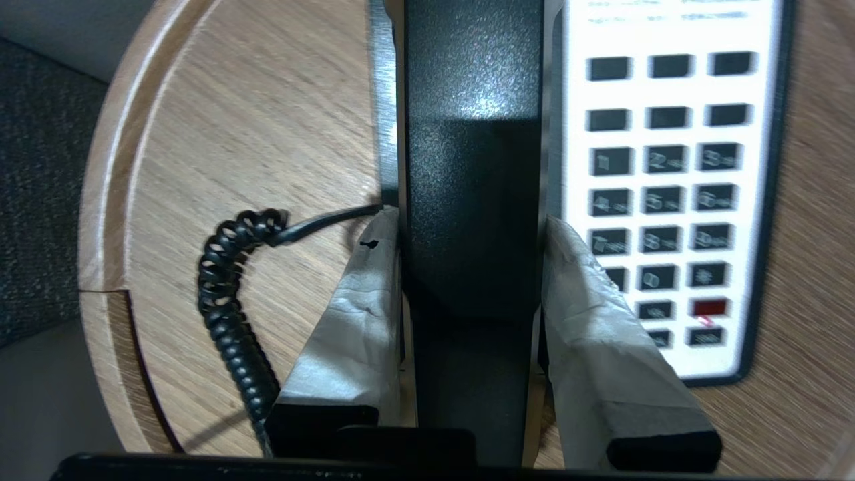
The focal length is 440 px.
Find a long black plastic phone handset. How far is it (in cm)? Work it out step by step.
Pixel: (471, 166)
Opposite edges: (401, 232), (537, 233)
Size in the image = sqrt((537 - 401)^2 + (233 - 232)^2) = 136 px
Real size: about 3.8 cm
Distance from the camera = focal length * real size / size in the image = 440 * 3.8 / 136 = 12.3 cm
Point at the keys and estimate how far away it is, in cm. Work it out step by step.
Pixel: (668, 201)
Opposite edges: (644, 199), (680, 199)
Size in the image = 680 - 644 = 36 px
Real size: about 1.4 cm
Distance from the camera = focal length * real size / size in the image = 440 * 1.4 / 36 = 17.1 cm
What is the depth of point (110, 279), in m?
0.198
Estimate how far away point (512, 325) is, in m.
0.126
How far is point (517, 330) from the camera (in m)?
0.126
